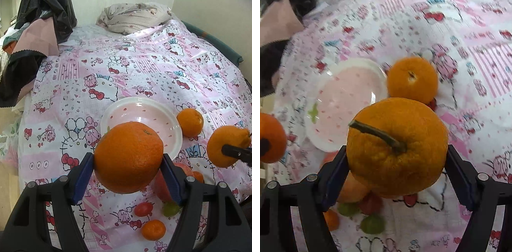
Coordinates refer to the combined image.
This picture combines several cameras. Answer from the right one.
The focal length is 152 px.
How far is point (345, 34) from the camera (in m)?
0.406
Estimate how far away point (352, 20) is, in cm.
42.7
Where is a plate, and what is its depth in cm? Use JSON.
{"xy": [346, 101], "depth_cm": 29.9}
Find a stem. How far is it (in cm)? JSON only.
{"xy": [397, 146], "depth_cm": 8.4}
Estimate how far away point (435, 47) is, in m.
0.271
